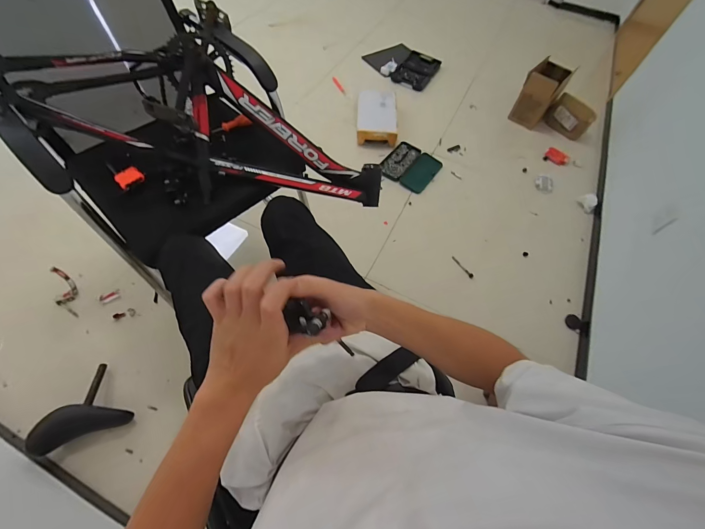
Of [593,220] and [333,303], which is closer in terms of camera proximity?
[333,303]

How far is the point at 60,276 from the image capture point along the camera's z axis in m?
1.118

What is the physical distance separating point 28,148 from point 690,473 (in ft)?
3.054

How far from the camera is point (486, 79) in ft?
6.011

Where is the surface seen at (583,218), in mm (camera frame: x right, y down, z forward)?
(1008, -200, 1353)

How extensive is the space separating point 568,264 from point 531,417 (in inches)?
47.62

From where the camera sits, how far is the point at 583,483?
0.689ft

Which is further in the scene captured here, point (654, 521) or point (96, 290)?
point (96, 290)

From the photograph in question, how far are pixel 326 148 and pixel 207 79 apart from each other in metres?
0.917

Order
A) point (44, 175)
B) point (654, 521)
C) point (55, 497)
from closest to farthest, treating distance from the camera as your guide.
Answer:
1. point (654, 521)
2. point (44, 175)
3. point (55, 497)

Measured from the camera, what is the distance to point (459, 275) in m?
1.238

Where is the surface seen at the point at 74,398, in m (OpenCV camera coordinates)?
(-0.821, 0.395, 0.933)

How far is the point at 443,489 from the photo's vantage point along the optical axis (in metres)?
0.239

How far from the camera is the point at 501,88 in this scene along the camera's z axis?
1.756 m

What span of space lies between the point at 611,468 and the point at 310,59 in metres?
2.225

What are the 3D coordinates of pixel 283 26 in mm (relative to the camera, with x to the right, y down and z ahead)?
(-462, -1592, 2091)

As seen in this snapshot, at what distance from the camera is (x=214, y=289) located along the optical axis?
29.8cm

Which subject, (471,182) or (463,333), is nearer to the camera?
(463,333)

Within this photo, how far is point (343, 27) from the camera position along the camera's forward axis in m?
2.041

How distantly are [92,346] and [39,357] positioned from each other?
15.1 cm

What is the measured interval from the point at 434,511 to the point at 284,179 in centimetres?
75.1

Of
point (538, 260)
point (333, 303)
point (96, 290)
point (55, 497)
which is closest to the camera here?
point (333, 303)

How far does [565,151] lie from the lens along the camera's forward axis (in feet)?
4.921
